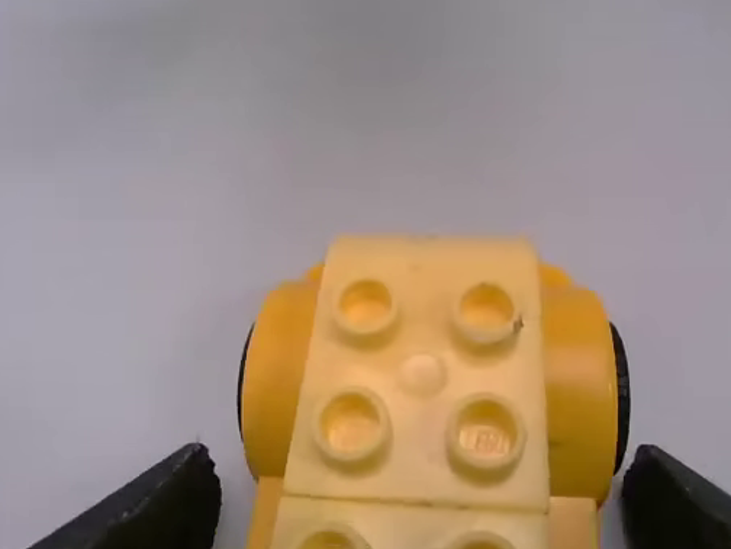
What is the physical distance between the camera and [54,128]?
17.5 cm

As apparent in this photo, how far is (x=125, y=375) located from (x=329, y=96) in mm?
95

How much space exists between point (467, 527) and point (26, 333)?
115 mm

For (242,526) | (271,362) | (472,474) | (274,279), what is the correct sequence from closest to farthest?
(472,474) < (271,362) < (242,526) < (274,279)

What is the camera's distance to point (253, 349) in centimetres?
8.6

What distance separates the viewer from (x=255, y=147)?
0.161m

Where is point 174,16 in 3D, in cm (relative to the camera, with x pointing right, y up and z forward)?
(-6.6, 9.0, 20.3)

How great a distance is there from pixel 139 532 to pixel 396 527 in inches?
1.28

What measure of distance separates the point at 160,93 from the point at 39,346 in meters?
0.086

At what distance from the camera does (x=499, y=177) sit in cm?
14.4

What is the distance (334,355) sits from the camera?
0.076 m

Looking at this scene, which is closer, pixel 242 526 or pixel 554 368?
pixel 554 368

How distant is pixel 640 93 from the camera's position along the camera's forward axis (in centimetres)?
15.4

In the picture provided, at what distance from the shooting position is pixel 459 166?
147 mm

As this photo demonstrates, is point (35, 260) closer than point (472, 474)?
No

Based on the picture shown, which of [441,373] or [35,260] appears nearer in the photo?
[441,373]

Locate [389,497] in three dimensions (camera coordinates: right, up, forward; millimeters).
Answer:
(3, -26, 65)

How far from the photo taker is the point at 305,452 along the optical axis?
6.9 cm

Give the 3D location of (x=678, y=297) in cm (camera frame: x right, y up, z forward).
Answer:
(6.8, -0.5, 11.8)

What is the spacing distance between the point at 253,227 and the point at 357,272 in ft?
0.225

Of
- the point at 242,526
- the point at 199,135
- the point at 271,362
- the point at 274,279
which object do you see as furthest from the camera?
the point at 199,135

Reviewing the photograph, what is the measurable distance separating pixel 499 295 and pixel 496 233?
0.198 feet

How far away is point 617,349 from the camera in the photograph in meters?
0.085
